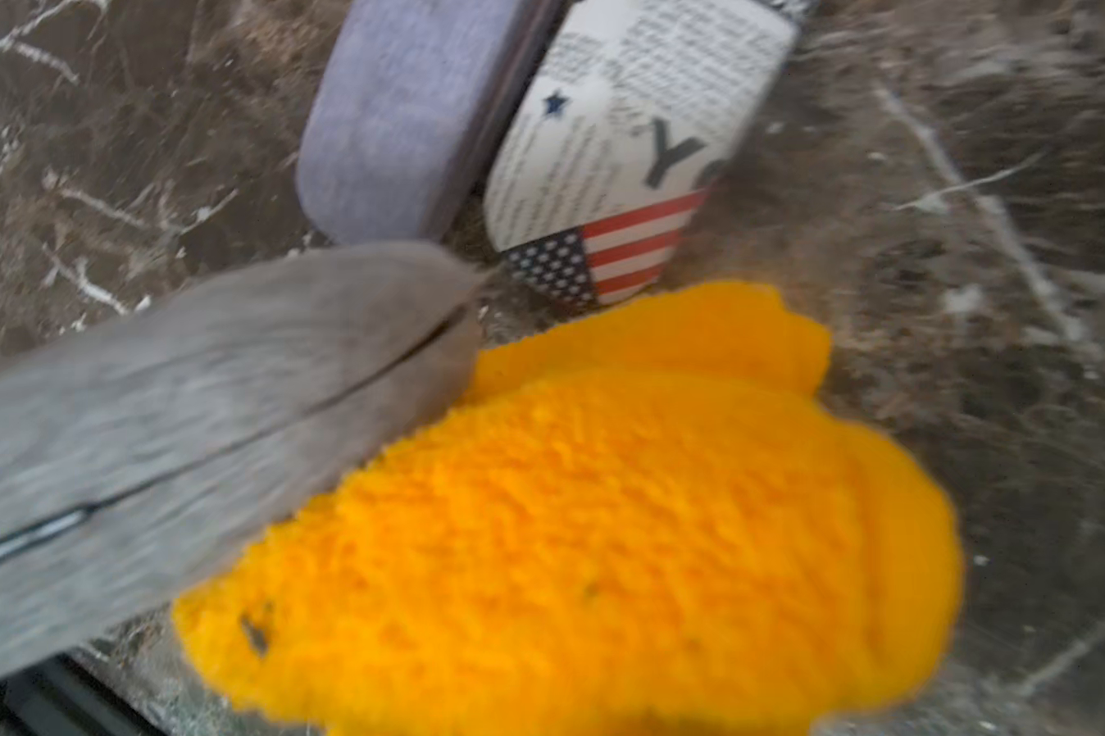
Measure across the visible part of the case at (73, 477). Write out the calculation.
Actual size ≈ 3.1 cm
Edges: (26, 354), (128, 620)
Size in the image = √((128 - 26)² + (620 - 354)²) = 285 px
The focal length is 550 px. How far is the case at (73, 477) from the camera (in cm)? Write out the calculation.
Depth = focal length × actual size / size in the image = 550 × 3.1 / 285 = 6.0 cm
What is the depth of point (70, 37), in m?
0.331
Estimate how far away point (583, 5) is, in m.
0.159
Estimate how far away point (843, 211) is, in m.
0.161
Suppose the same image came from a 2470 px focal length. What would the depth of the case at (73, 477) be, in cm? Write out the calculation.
Depth = focal length × actual size / size in the image = 2470 × 3.1 / 285 = 26.9 cm
